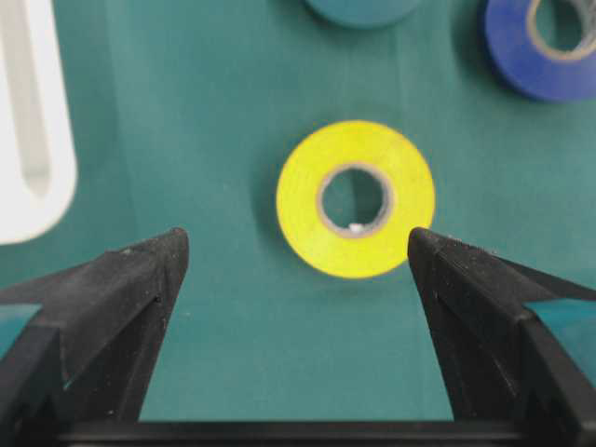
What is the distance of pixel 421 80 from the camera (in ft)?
0.948

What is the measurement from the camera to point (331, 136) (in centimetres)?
27.6

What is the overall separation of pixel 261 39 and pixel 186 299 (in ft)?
0.439

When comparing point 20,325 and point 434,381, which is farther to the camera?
point 434,381

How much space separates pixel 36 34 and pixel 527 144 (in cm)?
23.1

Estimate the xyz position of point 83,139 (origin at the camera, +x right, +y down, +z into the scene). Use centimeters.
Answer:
(-10.2, -3.9, 29.1)

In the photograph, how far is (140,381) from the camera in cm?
13.1

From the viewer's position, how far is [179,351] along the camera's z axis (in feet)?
0.990

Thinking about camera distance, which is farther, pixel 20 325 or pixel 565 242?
pixel 565 242

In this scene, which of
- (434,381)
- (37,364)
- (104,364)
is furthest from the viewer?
(434,381)

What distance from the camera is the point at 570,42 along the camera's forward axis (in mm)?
287

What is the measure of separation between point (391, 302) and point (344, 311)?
2.4 centimetres

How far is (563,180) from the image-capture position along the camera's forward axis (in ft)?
0.962

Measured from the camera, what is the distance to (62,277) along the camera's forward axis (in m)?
0.118

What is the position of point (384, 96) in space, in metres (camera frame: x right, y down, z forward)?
(0.046, -0.060, 0.290)

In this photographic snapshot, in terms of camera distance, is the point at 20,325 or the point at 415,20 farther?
the point at 415,20

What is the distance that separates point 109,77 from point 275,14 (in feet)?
0.283

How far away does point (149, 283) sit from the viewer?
0.133 m

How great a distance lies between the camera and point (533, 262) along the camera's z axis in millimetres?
297

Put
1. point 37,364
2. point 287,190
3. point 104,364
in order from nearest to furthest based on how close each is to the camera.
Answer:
point 37,364
point 104,364
point 287,190

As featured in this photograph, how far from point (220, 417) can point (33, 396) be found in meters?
0.232

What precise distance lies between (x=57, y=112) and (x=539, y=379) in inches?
8.67

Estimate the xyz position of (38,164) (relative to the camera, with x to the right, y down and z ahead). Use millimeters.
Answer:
(-124, -27, 291)
